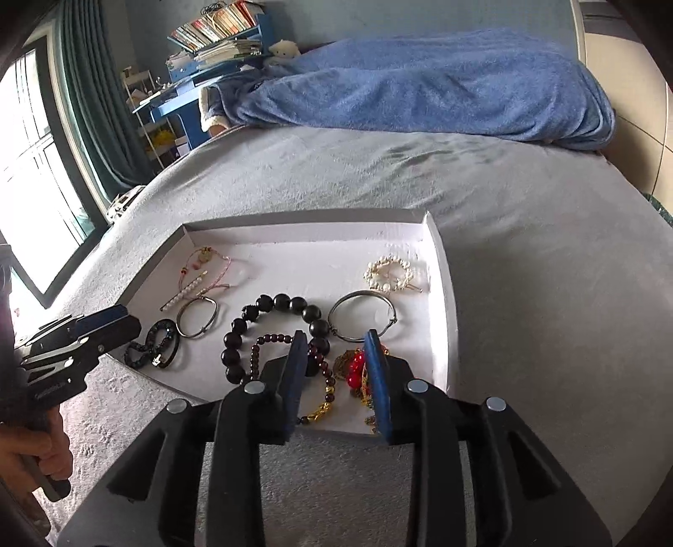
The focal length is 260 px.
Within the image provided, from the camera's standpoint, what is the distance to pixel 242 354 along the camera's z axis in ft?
0.591

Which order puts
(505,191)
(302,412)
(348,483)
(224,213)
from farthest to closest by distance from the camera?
(224,213)
(505,191)
(302,412)
(348,483)

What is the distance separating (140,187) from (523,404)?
6.171 ft

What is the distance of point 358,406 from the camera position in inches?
5.56

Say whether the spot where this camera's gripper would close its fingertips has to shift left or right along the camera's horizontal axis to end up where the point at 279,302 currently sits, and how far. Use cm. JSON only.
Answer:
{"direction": "left", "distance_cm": 4.3}

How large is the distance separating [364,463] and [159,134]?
228.8 centimetres

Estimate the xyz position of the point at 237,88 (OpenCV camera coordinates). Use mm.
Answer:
(-352, -683, 715)

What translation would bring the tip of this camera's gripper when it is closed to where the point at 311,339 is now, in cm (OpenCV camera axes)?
(-1.7, 0.9, 5.1)

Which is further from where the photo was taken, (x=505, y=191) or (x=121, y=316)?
(x=505, y=191)

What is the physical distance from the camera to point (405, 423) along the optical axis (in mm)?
65

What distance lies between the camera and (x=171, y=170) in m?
0.522

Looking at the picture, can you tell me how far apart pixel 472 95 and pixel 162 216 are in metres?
0.806

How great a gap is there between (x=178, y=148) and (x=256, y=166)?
165.1cm

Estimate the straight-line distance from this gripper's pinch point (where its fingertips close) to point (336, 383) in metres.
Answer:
0.041

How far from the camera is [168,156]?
1.592m

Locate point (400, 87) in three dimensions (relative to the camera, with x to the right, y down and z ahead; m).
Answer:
(0.183, -0.514, 0.553)

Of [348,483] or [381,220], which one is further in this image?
[381,220]

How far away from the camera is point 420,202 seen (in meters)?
0.293

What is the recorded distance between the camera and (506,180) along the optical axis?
0.318 meters

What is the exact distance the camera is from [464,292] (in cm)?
19.2

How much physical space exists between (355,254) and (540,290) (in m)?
0.177

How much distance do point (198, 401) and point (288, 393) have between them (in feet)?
0.405

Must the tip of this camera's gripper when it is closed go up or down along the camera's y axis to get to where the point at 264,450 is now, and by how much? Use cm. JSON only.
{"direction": "down", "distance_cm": 7.0}

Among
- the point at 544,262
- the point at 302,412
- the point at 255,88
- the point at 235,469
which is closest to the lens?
the point at 235,469

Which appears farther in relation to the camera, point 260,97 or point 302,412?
point 260,97

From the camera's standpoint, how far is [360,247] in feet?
0.803

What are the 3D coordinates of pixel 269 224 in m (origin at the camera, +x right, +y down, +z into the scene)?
(-0.067, -0.053, 0.263)
